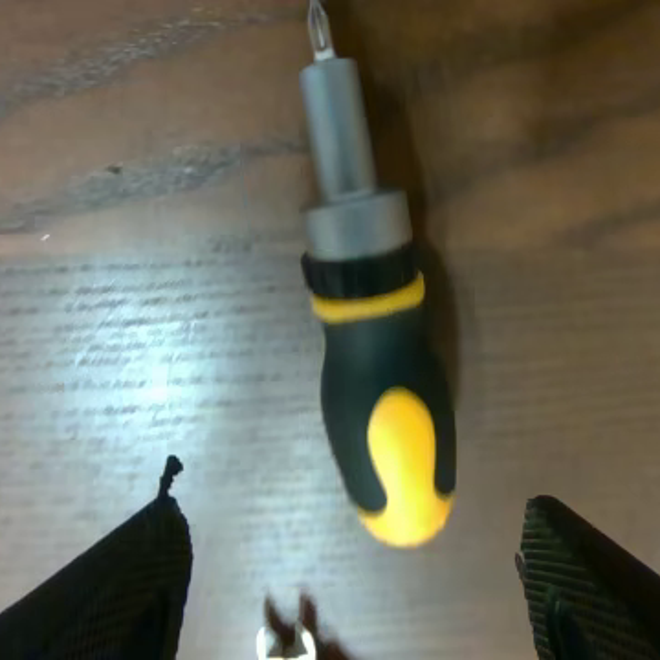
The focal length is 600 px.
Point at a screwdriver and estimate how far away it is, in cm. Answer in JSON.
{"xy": [387, 413], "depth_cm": 12.3}
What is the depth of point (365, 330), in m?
0.12
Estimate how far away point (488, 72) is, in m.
0.12
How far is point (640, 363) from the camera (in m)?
0.15
